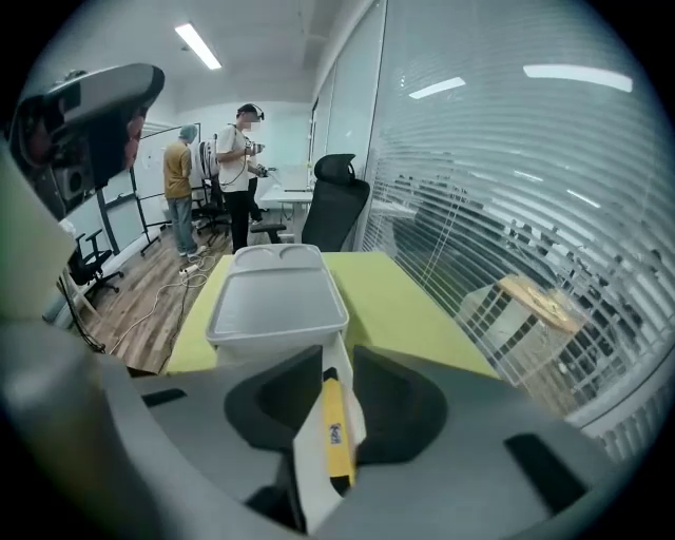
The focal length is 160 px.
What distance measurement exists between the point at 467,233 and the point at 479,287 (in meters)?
0.13

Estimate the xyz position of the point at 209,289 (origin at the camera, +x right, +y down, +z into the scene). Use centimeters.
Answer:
(-30.9, 5.5, 32.0)

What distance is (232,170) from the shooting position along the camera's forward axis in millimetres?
1207

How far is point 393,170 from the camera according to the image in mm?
558

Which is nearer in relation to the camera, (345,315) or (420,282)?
(345,315)

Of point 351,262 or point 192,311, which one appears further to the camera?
point 351,262

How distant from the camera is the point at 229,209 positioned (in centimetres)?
143.9

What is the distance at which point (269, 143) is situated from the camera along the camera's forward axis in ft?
8.46

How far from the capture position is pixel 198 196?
79.05 inches

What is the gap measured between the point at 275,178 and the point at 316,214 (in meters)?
2.78

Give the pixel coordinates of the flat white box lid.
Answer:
[277,297]

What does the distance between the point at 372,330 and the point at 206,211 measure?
118.07 inches

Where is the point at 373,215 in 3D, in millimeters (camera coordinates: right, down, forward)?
(180, -254, 758)

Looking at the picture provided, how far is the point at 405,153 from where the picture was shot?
1.562 ft

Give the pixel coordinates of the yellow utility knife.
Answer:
(334, 428)

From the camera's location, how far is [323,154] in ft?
5.33

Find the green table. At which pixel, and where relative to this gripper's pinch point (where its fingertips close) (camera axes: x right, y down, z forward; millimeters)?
(394, 306), offset (143, 41, 253)

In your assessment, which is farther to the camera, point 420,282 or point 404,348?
point 420,282

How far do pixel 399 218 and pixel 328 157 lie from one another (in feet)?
1.95

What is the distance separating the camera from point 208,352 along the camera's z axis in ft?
0.67
